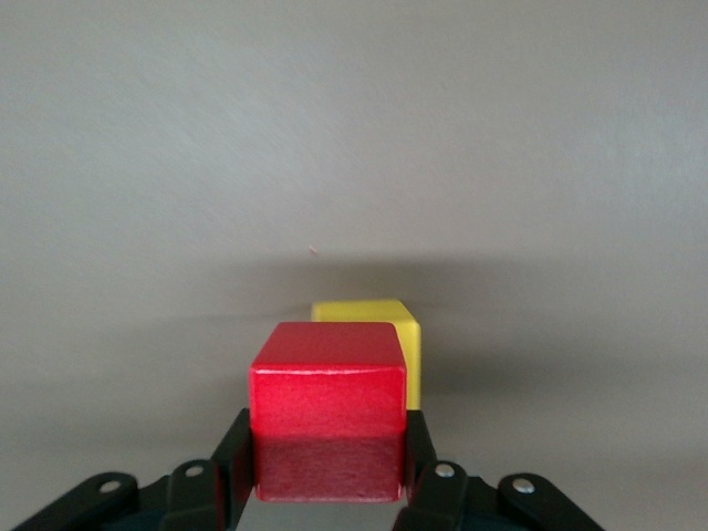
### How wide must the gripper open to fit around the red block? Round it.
Roughly 5 cm.

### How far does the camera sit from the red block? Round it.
Roughly 14 cm.

